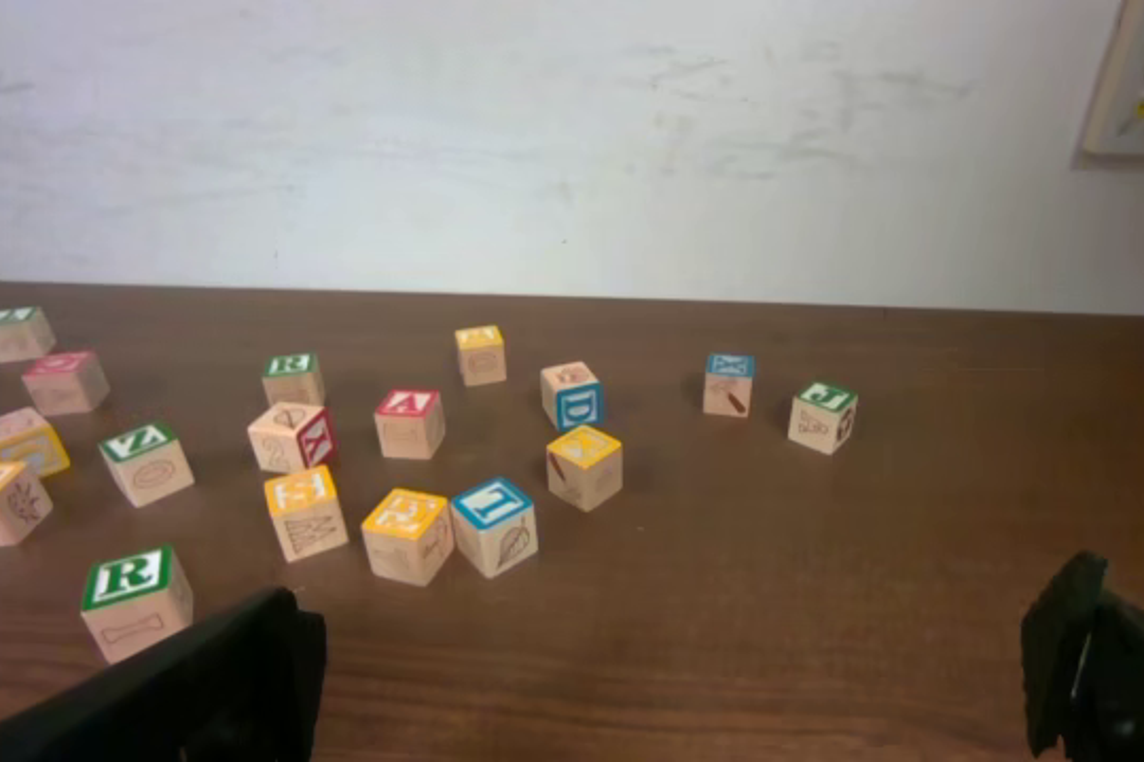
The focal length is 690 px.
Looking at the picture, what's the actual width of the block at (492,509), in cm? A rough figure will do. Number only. 4
